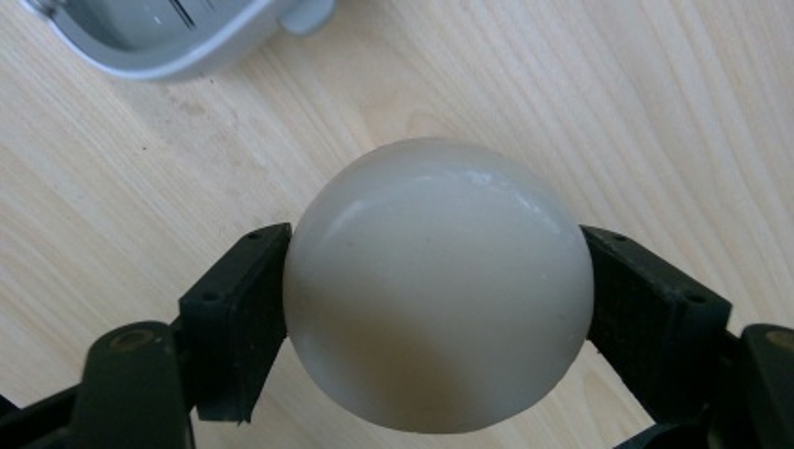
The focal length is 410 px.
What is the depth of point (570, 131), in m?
0.184
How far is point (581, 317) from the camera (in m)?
0.076
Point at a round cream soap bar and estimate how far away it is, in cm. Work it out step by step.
Pixel: (439, 270)
Opposite edges: (285, 286), (592, 286)
Size in the image = 592 - 285 = 307 px
True size ≈ 5.7 cm
Distance from the camera = focal length × true size / size in the image = 410 × 5.7 / 307 = 7.6 cm
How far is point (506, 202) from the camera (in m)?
0.068
